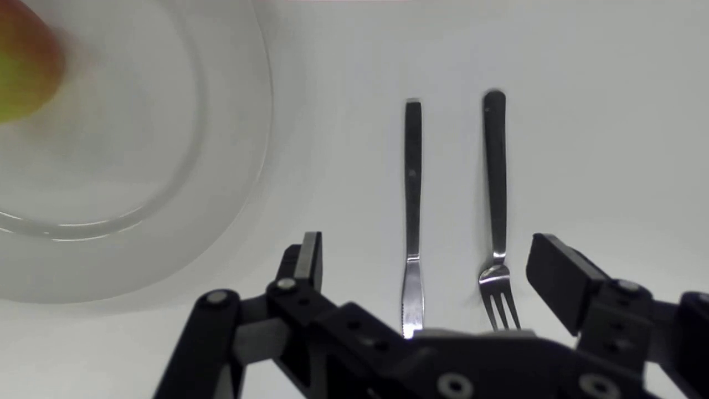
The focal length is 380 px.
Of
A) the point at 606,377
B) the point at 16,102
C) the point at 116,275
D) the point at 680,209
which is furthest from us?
the point at 680,209

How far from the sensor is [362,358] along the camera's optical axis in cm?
8.0

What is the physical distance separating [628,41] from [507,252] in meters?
0.17

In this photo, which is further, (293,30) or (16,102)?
(293,30)

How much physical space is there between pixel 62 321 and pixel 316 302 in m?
0.25

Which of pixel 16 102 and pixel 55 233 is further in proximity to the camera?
pixel 55 233

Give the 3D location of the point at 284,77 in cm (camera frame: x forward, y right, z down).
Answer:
(23.7, -4.0, -7.6)

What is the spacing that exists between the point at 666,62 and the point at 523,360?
289 millimetres

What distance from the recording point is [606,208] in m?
0.29

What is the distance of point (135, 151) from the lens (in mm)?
233

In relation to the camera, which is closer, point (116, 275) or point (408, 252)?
point (116, 275)

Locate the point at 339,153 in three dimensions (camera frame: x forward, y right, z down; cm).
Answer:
(25.3, -0.6, -3.0)

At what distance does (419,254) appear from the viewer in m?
0.28

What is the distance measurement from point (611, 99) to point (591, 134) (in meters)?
0.03

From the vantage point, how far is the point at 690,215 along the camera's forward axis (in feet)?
0.98

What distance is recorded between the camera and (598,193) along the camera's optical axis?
0.929ft

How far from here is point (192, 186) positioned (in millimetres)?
234

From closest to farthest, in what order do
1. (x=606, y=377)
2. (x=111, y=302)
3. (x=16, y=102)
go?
(x=606, y=377) < (x=16, y=102) < (x=111, y=302)

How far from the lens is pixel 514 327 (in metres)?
0.30

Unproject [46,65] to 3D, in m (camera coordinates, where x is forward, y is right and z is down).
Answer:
(0.188, -0.150, -0.066)

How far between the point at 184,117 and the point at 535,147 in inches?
9.26

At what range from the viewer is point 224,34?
8.35 inches

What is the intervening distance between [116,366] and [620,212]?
0.39 metres
